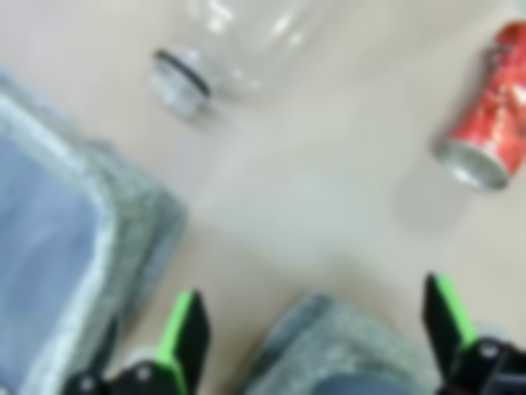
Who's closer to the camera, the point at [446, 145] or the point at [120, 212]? The point at [120, 212].
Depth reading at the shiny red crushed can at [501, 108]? 221 mm.
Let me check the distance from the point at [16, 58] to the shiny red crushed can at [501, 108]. 345 mm.
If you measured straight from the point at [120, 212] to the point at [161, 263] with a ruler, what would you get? 102 mm.
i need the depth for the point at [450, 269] 252 mm.
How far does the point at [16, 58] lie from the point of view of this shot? 256 mm.
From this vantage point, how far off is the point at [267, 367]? 235 mm.
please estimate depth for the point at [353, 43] 264 mm.
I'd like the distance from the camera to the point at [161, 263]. 242 mm.
